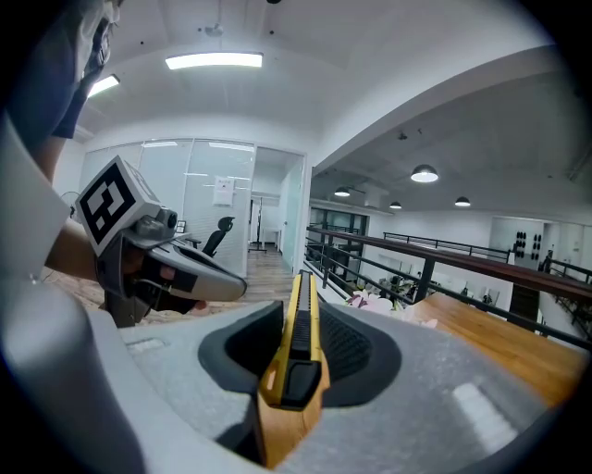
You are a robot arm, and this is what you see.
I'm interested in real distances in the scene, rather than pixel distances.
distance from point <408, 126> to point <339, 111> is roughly 6 ft
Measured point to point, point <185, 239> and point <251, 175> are 5 ft apart.
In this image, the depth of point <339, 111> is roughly 6 ft.
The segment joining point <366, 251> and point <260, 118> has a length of 24 ft.
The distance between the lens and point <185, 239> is 6 ft.
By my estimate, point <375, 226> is 23 ft from the camera.
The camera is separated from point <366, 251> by 23 ft.
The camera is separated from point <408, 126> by 7 ft.
